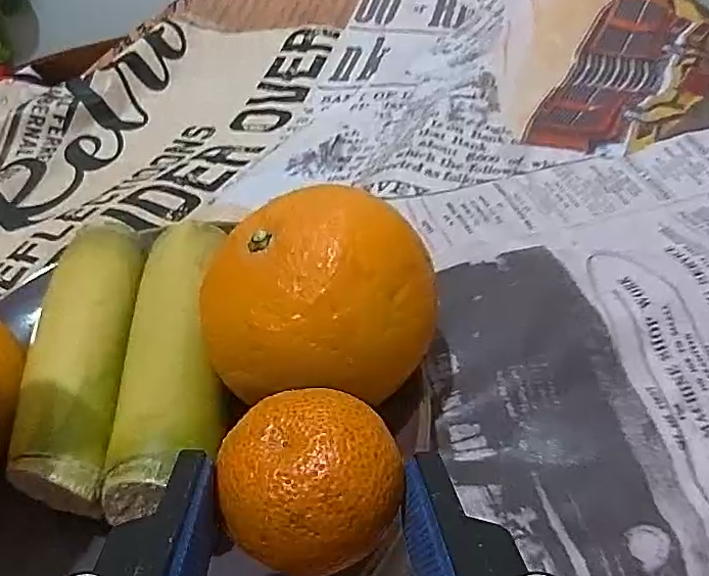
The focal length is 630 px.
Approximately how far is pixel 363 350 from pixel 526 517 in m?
0.064

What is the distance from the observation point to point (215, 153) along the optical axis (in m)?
0.369

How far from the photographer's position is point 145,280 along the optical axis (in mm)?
208

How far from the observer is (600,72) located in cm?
36.0

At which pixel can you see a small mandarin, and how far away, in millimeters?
[310,482], 105 millimeters

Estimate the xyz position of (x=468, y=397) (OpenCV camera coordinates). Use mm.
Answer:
(35, 33, 188)

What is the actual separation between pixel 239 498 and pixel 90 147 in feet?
1.206

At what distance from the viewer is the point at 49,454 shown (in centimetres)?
15.8

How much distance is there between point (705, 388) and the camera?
18.2 cm

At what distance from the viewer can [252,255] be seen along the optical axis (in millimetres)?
162

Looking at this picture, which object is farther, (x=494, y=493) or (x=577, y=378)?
(x=577, y=378)

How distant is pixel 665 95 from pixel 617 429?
24.4 cm

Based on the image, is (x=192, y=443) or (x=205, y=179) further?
(x=205, y=179)

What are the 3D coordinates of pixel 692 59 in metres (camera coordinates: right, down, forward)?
(0.235, -0.158, 0.372)

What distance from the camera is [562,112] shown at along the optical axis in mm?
322

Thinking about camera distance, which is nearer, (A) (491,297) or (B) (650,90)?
(A) (491,297)

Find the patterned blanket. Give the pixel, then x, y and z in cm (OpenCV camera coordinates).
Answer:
(680, 306), at (11.5, 0.5, 20.2)

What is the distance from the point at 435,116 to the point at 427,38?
0.146 metres

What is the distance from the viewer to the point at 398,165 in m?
0.289
